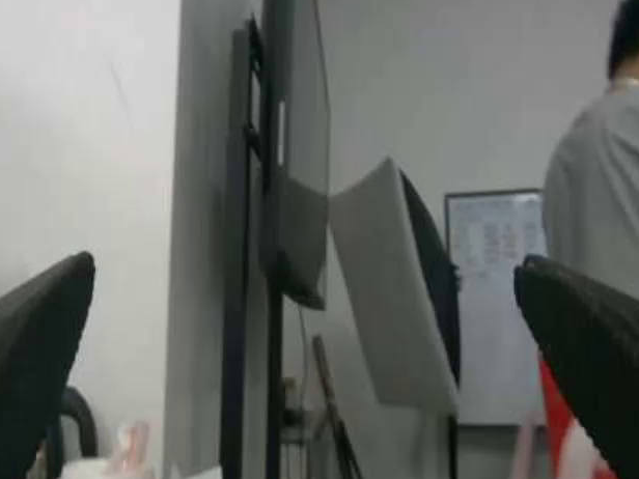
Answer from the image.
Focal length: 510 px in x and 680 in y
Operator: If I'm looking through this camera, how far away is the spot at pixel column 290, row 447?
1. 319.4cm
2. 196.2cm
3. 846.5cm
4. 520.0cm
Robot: 2
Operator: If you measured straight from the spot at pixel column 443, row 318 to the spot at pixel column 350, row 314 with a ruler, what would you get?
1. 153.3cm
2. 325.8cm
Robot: 1
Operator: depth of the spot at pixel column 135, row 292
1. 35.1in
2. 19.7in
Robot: 1
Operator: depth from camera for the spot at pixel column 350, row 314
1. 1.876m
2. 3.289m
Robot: 2
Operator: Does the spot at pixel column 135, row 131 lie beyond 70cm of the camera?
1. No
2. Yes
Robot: 2
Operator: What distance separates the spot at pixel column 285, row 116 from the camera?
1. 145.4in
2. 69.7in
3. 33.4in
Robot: 3
